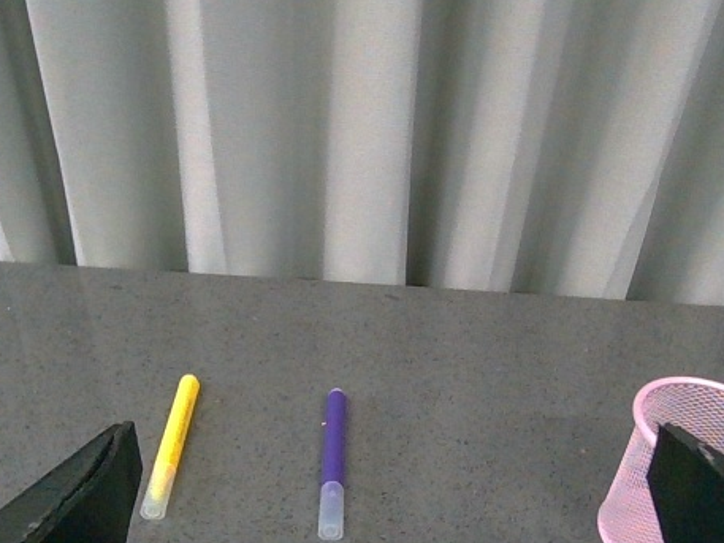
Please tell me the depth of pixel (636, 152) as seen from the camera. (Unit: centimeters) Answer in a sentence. The range from the camera to pixel (636, 152) is 60.2 centimeters.
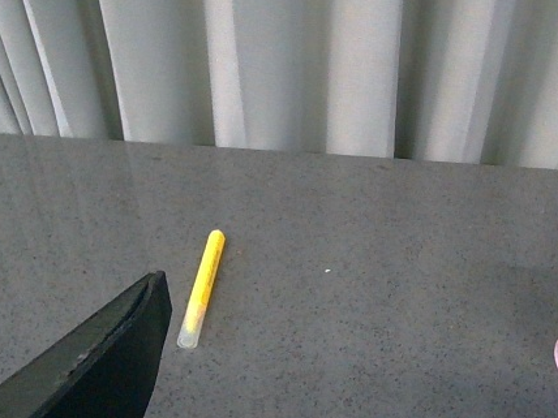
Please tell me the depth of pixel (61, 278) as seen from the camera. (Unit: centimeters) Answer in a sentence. The range from the camera to pixel (61, 278) is 48.1 centimeters.
